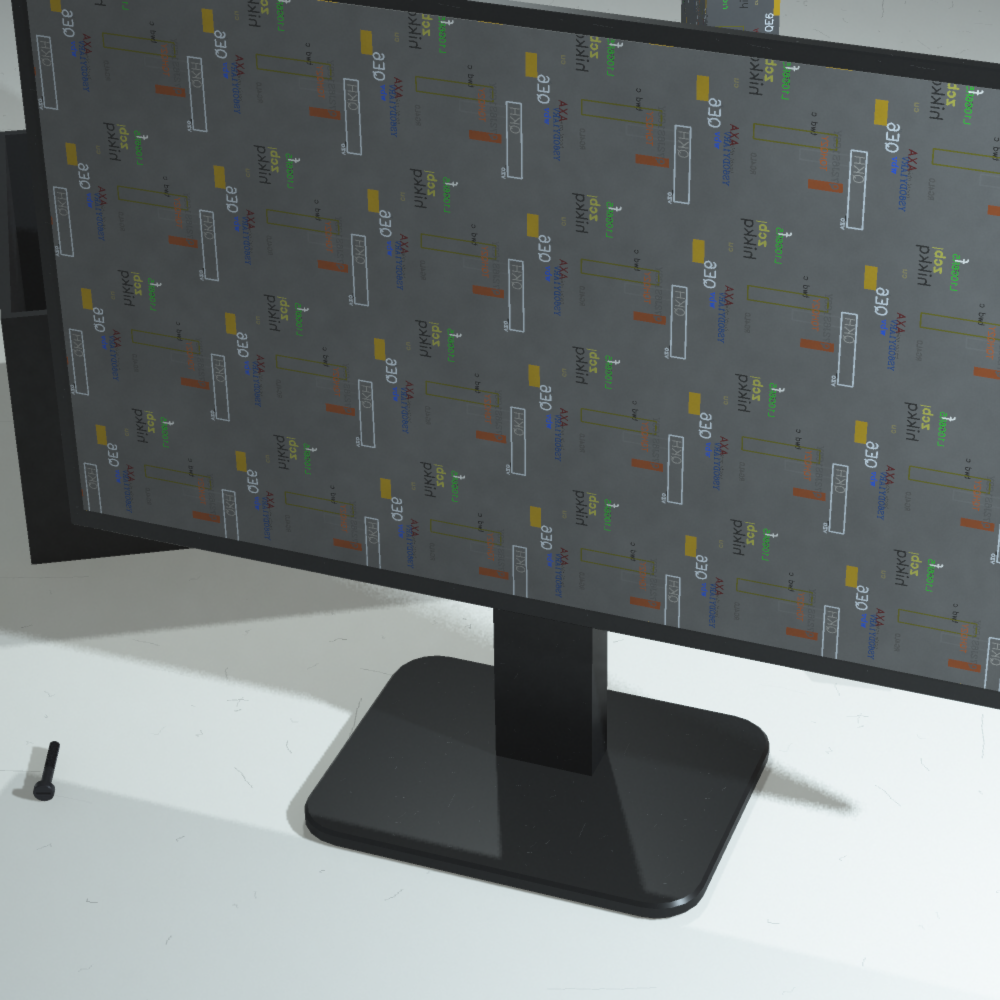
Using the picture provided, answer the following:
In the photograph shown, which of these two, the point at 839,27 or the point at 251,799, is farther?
the point at 839,27

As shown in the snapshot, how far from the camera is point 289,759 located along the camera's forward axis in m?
1.520

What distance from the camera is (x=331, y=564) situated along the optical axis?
1464 mm

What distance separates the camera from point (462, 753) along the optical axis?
1506 millimetres

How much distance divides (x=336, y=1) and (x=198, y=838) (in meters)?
0.454

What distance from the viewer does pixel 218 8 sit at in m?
1.313

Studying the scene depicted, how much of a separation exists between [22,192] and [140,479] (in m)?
0.421

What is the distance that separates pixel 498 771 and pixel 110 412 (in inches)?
11.11

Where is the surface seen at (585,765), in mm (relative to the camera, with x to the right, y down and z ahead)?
(46, 142, 1485)

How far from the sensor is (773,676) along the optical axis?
5.180 ft

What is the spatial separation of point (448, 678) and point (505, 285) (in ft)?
1.014

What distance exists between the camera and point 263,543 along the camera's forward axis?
57.98 inches

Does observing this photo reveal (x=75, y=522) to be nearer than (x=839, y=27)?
Yes

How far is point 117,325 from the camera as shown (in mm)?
1433

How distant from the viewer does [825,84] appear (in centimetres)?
122.2

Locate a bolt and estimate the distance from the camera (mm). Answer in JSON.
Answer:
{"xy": [45, 784], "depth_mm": 1487}

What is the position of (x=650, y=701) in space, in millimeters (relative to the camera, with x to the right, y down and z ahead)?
(84, 112, 1544)

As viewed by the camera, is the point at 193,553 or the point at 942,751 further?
the point at 193,553
